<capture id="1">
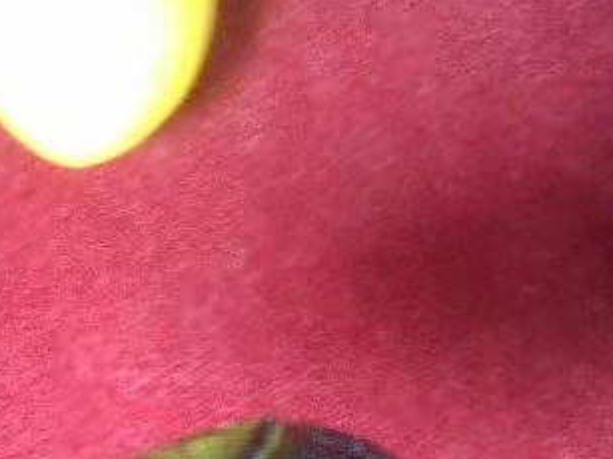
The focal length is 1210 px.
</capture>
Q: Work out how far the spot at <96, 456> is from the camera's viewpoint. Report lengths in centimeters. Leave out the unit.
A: 27.2
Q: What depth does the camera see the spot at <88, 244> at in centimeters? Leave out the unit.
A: 26.6
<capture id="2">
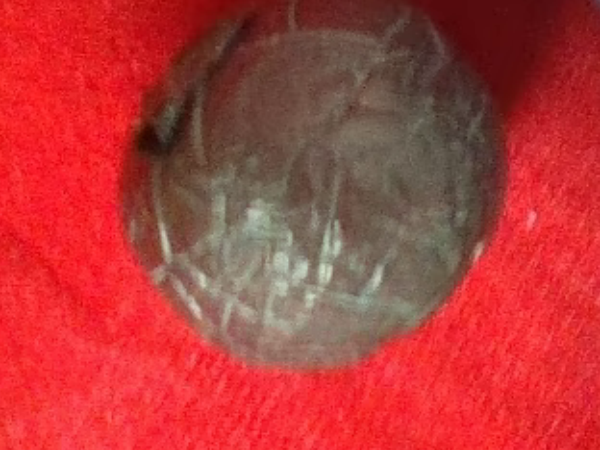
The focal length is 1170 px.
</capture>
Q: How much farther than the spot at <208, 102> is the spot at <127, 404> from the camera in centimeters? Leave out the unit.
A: 6.3
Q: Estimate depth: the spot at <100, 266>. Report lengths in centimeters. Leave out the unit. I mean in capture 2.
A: 21.3
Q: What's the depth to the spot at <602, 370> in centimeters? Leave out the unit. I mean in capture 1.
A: 28.5
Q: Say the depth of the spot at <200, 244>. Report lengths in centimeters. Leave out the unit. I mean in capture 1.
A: 26.9
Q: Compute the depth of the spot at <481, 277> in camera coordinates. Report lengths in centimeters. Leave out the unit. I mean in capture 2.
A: 22.1
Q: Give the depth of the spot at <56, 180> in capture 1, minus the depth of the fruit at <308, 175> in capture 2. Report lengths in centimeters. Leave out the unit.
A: 10.7
